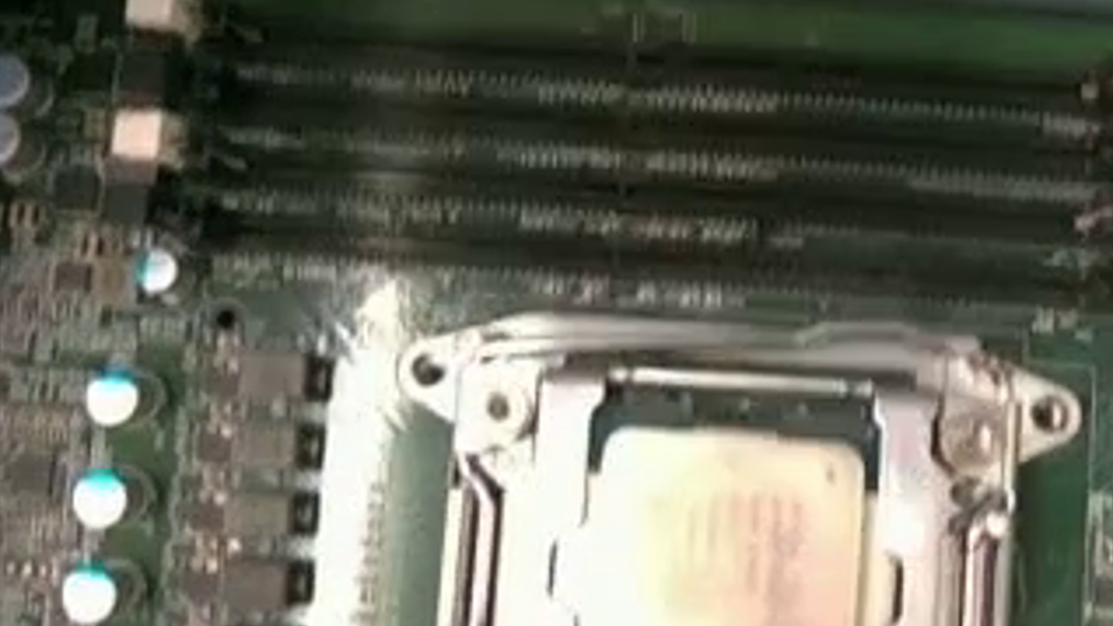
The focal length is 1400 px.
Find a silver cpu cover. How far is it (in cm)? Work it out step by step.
Location: (722, 610)
Edge pixels: (445, 570), (1005, 592)
Size in pixels = √((1005 - 445)² + (592 - 570)²) = 560 px
Real size ≈ 8.2 cm
Distance = focal length · real size / size in pixels = 1400 · 8.2 / 560 = 20.5 cm
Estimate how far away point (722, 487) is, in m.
0.201
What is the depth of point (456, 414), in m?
0.206
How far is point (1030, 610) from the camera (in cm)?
20.7
